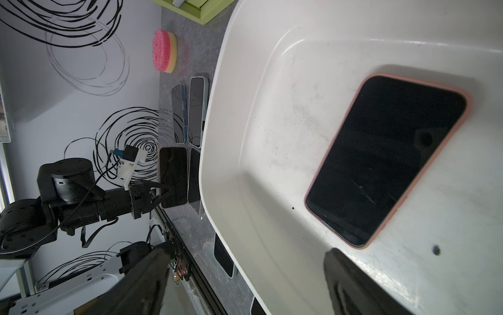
Find the gripper displacement, left-right and up-down in the camera view, that aligns it with the phone at (404, 115). 129 millimeters to the right and 52 millimeters up
How much does the wrist need to advance for the fingertips to be even with the phone at (404, 115)? roughly 83 millimeters
